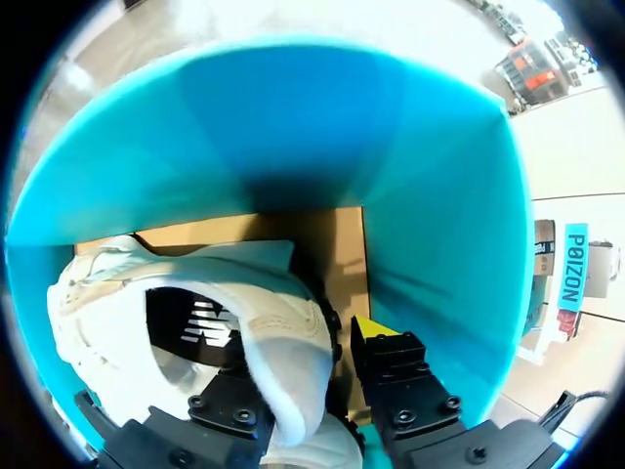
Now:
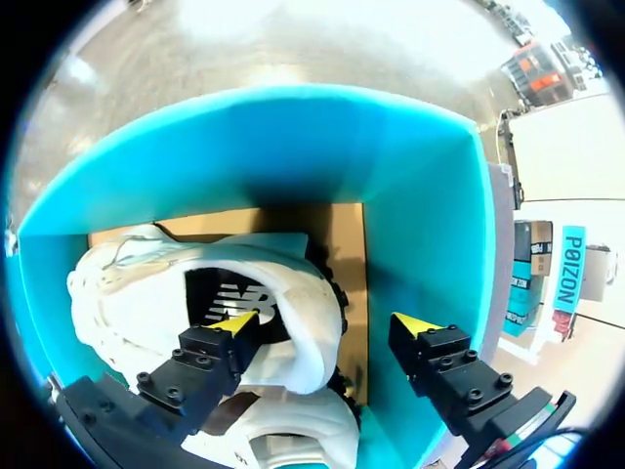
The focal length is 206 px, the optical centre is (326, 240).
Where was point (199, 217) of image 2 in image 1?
[187, 226]
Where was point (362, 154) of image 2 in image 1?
[372, 139]
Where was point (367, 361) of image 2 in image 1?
hidden
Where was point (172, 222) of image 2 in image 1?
[154, 232]
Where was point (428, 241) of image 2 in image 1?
[451, 248]
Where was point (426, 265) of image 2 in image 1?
[449, 276]
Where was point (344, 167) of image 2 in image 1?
[348, 158]
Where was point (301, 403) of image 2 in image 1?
hidden
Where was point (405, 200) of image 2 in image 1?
[421, 200]
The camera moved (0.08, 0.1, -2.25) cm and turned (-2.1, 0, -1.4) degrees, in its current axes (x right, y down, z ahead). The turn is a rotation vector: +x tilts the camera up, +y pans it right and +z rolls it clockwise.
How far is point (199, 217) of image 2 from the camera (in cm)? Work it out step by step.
Match in image 1: (187, 226)
Lens distortion: too large to triangulate
Depth ≈ 16.4 cm
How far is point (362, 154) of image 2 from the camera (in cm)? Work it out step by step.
Match in image 1: (372, 139)
Lens distortion: too large to triangulate
Depth ≈ 8.6 cm
